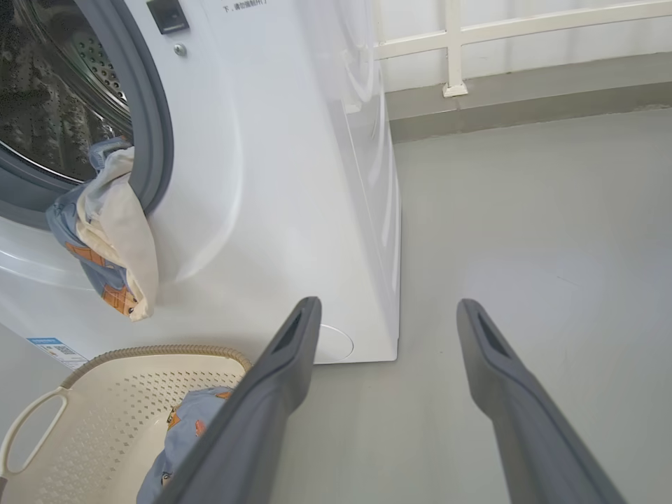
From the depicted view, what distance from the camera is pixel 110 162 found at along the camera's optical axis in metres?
0.375

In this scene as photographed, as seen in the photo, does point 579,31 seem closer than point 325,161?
No

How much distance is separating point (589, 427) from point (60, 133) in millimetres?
778

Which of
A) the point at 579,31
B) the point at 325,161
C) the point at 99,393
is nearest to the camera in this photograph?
the point at 325,161

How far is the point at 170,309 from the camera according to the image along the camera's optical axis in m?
0.451

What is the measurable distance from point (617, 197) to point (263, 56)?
70.7 cm

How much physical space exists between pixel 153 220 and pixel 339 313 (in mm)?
223

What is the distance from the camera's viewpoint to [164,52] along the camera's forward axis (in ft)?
0.839

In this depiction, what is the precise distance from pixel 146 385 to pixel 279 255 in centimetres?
31.9

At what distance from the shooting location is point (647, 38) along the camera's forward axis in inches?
33.03

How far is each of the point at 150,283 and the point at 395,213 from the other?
38.6 centimetres

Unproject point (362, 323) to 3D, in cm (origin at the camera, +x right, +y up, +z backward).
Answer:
(3.3, -8.7, -41.8)

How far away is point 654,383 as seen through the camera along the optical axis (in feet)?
1.189

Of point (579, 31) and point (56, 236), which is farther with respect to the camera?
point (579, 31)

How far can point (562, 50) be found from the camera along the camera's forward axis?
0.906 metres

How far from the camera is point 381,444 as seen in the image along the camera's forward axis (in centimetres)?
42.0

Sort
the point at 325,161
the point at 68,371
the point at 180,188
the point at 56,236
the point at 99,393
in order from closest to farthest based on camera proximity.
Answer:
the point at 325,161 < the point at 180,188 < the point at 56,236 < the point at 99,393 < the point at 68,371

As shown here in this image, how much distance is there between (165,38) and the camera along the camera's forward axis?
0.248 meters

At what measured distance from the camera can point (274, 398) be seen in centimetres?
6.9

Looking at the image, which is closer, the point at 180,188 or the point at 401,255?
the point at 180,188

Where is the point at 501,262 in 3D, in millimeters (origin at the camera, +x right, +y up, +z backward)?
(291, -18, -570)

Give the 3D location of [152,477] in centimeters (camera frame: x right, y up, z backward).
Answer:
(-23.0, -28.4, -44.7)

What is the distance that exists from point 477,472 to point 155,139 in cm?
46.7
